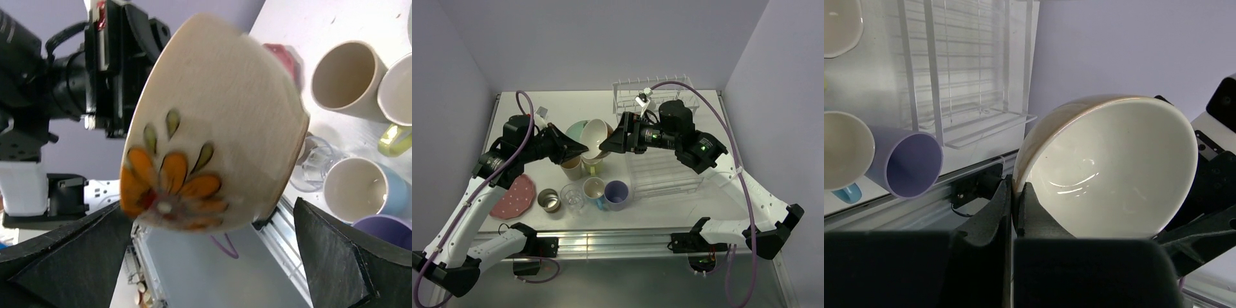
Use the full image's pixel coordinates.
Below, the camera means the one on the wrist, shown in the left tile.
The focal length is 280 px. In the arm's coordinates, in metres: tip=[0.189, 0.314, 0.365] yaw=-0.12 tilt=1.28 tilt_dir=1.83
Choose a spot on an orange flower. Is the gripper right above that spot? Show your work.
Orange flower: at (175, 183)
Going straight down, the gripper lands at: (391, 220)
Gap right in the picture ≈ 0.023 m (measured parallel to the ground, though from here the point appears left of the landing spot)
Gap up in the picture ≈ 0.005 m
Picture right, in the arm's axes = (cos(yaw), sin(yaw)) = (cos(-0.12), sin(-0.12)) = (0.993, -0.120)
Picture up, in the arm's axes = (-sin(yaw), cos(yaw)) = (0.120, 0.993)
Move = gap right × picture right + gap up × picture up = 0.023 × (0.993, -0.120) + 0.005 × (0.120, 0.993) = (0.023, 0.002) m
Target = tip + move = (0.189, 0.314) + (0.023, 0.002) = (0.212, 0.316) m
Length of the move = √(0.023² + 0.002²) = 0.023 m
Lined up (within 0.02 m)? 0.023 ≥ 0.02, so no
